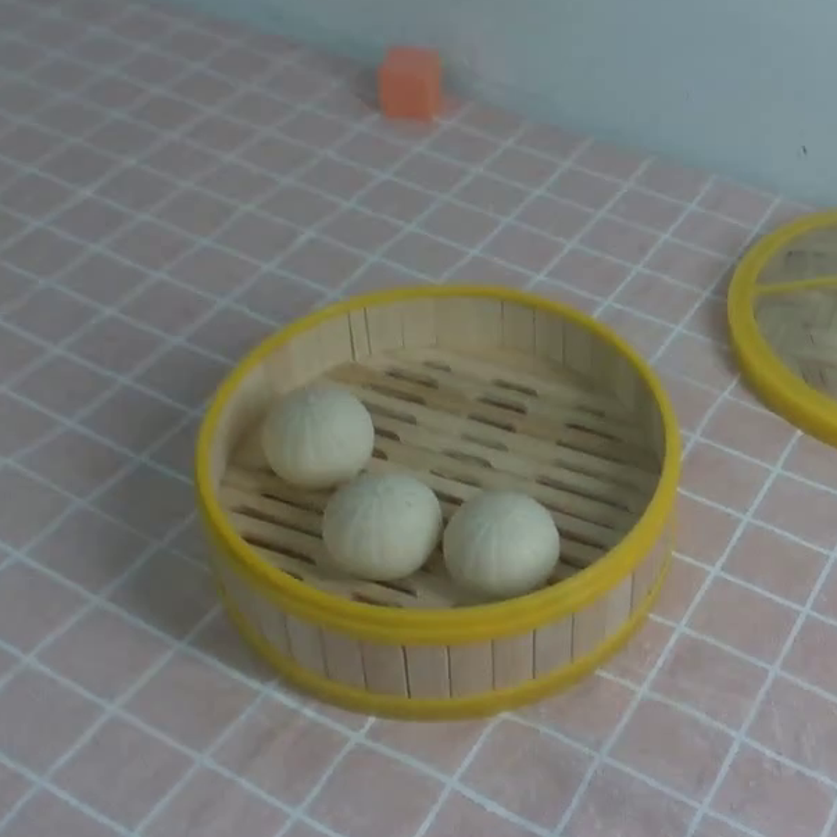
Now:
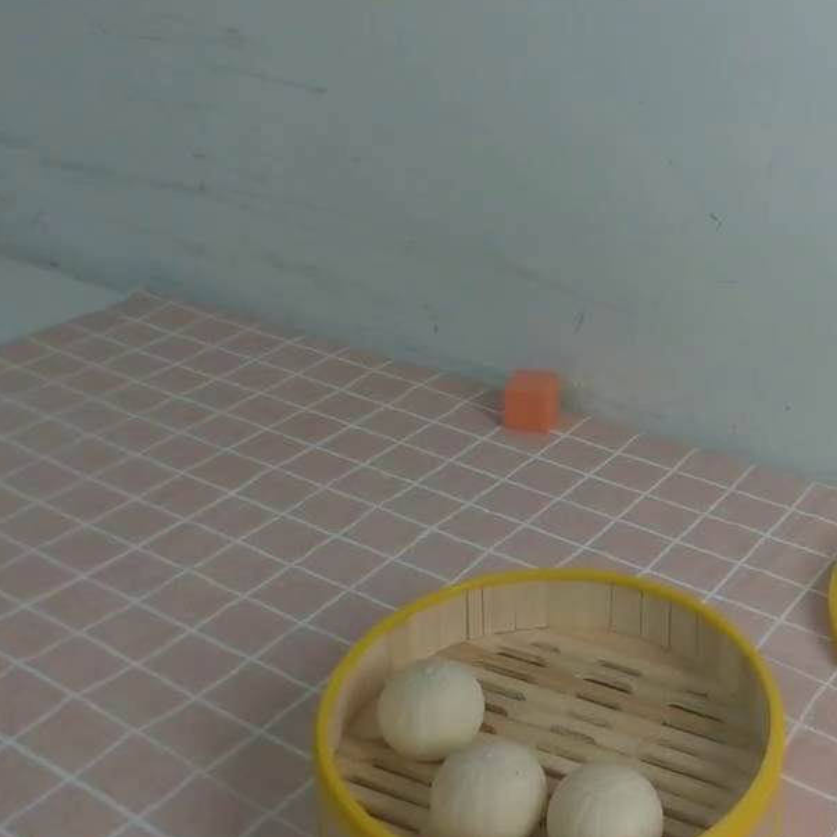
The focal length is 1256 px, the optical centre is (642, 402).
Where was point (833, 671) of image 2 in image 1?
[730, 381]
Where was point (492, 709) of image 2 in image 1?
[382, 434]
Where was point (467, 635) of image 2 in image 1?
[352, 355]
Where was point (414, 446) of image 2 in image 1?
[285, 136]
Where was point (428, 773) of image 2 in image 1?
[319, 503]
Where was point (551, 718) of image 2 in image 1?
[445, 441]
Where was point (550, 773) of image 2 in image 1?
[445, 499]
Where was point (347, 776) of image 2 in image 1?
[235, 508]
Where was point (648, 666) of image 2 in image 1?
[543, 384]
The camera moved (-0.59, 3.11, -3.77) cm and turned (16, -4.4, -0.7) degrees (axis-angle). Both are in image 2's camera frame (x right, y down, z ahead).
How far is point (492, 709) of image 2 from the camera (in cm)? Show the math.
Match in image 1: (382, 434)
Lens distortion: small
Without the rotation = (382, 434) rotated by (-16, 4.4, 0.7) degrees = (469, 792)
Disparity in y = 792 - 709 = 83 px
Pixels from centre = 792 - 402 = 390 px
Depth = (focal length × move down - pixels from centre × move ahead) / disparity = (1256 × 3.11 - 390 × (-3.77)) / 83 = (3906.16 - (-1470.3)) / 83 = 5376.46 / 83 = 64.8 cm
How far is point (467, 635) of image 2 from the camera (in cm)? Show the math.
Match in image 1: (352, 355)
Lens distortion: small
Without the rotation = (352, 355) rotated by (-16, 4.4, 0.7) degrees = (444, 707)
Disparity in y = 707 - 635 = 72 px
Pixels from centre = 707 - 402 = 305 px
Depth = (focal length × move down - pixels from centre × move ahead) / disparity = (1256 × 3.11 - 305 × (-3.77)) / 72 = (3906.16 - (-1149.85)) / 72 = 5056.01 / 72 = 70.2 cm
